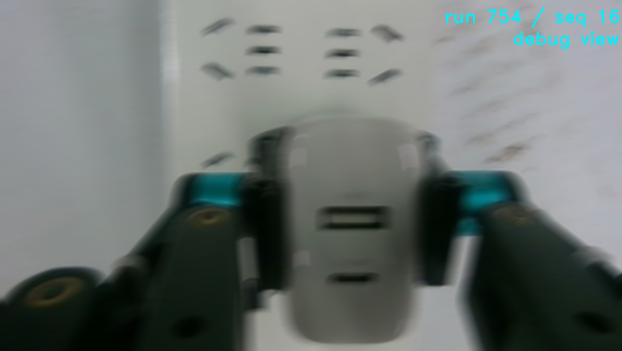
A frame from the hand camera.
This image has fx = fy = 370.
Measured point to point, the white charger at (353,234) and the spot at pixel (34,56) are 14.3 cm apart.
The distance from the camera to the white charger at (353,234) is 8.9 cm.
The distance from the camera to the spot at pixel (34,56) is 14.2 cm.
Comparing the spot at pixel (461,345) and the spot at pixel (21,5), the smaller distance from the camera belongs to the spot at pixel (21,5).
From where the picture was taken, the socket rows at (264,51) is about 11.6 cm away.
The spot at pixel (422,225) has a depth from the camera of 9.0 cm.
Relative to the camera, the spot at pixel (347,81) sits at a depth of 11.8 cm.
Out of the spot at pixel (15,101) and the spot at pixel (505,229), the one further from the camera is the spot at pixel (15,101).
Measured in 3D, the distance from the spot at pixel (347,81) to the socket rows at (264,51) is 2.8 cm.
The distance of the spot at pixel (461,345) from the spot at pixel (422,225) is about 10.8 cm.
